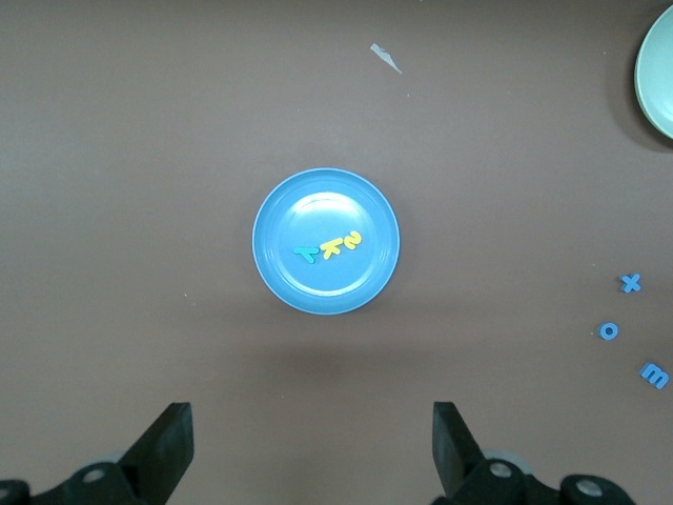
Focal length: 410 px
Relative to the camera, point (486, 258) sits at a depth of 57.1cm.
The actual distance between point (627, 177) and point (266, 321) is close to 54.2cm.
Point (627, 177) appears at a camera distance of 55.9cm.
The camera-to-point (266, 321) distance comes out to 58.2cm.
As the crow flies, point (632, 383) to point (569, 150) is 35.0cm.
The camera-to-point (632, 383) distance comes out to 58.9cm.
